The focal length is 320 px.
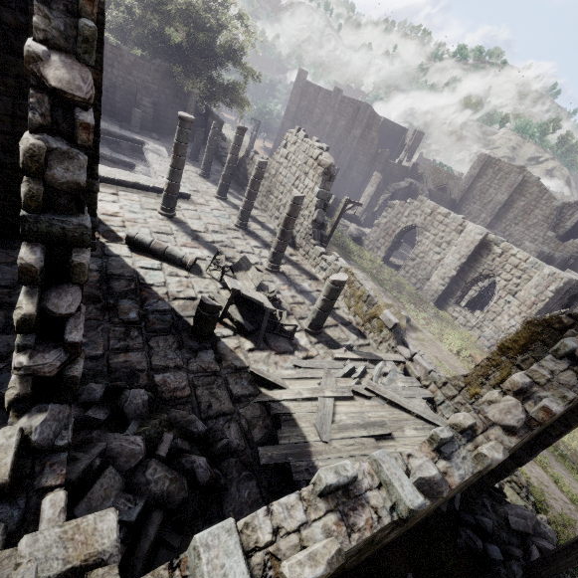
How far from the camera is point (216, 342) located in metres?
8.55

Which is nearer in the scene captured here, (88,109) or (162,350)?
(88,109)

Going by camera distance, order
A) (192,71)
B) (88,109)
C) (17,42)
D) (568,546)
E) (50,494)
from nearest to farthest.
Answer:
(50,494) → (88,109) → (568,546) → (17,42) → (192,71)

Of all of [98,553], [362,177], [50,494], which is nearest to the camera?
[98,553]

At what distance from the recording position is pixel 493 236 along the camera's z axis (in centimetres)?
1949

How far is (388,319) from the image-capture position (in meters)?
11.1

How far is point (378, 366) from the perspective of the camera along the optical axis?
9.35 metres

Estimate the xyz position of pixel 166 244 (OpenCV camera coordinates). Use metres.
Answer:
(-4.15, -1.53, 10.89)

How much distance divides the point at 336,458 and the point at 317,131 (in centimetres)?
4452

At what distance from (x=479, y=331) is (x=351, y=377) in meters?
15.2

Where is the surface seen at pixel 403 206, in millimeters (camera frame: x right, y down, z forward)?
(9027, -6503, 24815)

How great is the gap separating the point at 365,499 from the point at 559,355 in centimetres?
450

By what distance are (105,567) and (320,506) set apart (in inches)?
91.5

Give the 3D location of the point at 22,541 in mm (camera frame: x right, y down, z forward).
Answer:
(-2052, 1947, 2510)

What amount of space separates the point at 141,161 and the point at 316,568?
20852 millimetres

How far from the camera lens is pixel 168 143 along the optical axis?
24.1 meters

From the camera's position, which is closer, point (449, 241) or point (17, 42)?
point (17, 42)

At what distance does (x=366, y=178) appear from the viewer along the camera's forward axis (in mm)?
46475

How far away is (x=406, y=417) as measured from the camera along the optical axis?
25.4ft

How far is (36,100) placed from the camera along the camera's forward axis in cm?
390

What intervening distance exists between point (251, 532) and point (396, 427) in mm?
4840

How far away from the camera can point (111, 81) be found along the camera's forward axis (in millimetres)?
22819

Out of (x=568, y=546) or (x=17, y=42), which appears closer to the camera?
(x=568, y=546)
